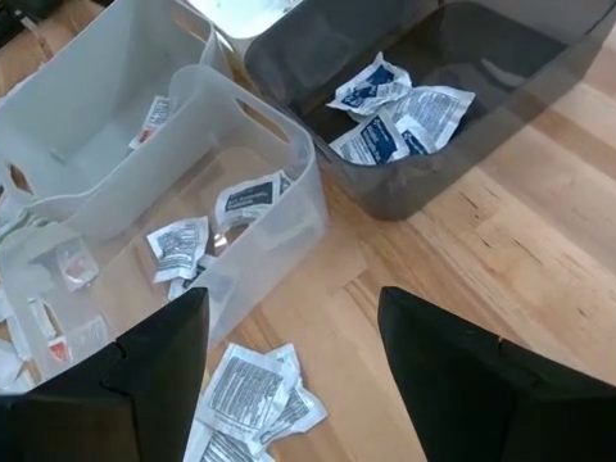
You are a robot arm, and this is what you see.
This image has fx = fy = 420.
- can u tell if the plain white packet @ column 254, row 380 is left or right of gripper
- Left
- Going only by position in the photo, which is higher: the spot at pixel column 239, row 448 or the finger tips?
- The finger tips
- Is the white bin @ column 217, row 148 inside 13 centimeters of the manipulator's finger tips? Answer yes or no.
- No
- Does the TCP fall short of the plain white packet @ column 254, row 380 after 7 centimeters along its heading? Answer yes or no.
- Yes
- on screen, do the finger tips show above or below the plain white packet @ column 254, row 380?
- Above
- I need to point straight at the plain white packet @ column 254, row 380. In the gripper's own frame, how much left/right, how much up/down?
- 1.4 centimeters left, then 12.0 centimeters down
